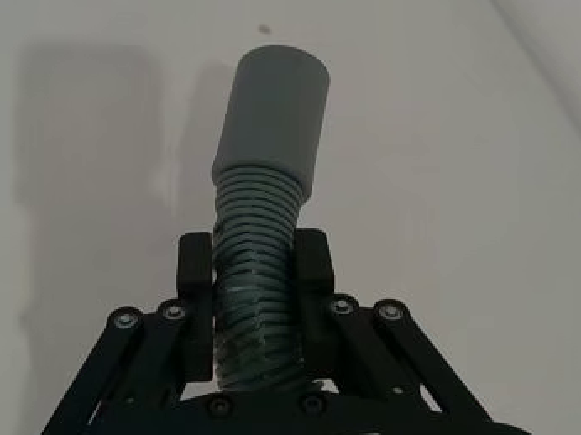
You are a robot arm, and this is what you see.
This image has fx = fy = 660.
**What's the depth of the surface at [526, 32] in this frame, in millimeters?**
321 millimeters

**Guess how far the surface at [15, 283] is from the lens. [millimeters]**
188 millimeters

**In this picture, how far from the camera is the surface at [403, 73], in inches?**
11 inches

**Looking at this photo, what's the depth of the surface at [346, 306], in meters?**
0.15 meters

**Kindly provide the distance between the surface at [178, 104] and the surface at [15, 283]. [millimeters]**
84 millimeters

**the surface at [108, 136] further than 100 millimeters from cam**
yes

